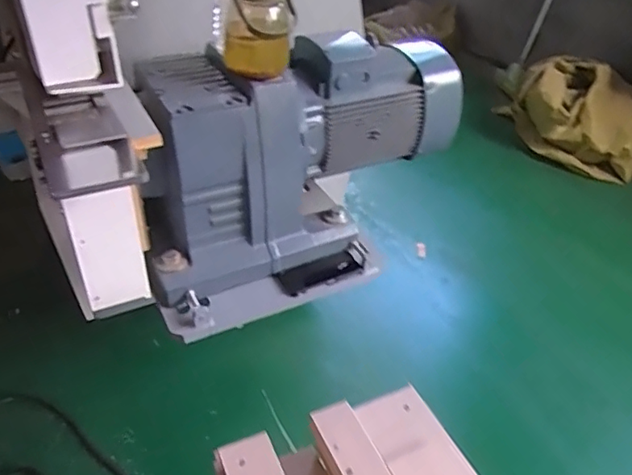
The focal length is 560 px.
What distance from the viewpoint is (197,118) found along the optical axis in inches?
38.39

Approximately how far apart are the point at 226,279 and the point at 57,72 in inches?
31.17

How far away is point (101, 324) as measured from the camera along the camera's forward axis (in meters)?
1.719

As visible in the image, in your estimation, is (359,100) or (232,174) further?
(359,100)

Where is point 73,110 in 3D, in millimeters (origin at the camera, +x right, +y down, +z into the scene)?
(-423, -222, 977)

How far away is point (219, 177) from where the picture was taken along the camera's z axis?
3.397ft

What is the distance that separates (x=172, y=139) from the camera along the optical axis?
0.962 meters

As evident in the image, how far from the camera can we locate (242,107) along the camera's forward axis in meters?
1.015

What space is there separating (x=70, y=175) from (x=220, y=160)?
0.268 metres

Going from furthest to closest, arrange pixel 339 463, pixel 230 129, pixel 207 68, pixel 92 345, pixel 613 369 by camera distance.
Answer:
pixel 613 369
pixel 92 345
pixel 207 68
pixel 230 129
pixel 339 463

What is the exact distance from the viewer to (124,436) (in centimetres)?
150.2

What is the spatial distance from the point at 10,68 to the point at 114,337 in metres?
0.813

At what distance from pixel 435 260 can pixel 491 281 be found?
31.3 cm

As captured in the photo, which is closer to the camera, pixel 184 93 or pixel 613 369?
pixel 184 93

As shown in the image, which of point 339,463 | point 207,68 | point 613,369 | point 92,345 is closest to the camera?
point 339,463

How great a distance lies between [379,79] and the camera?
1.202 meters

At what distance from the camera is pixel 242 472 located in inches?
24.64

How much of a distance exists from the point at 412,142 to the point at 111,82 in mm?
653

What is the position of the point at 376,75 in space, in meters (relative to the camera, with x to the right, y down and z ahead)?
(0.127, -0.343, 1.193)

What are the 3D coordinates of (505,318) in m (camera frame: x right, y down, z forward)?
(0.714, 0.304, 2.141)

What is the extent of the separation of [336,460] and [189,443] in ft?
3.258

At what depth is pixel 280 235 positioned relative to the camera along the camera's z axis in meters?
1.163

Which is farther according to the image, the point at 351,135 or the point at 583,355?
the point at 583,355
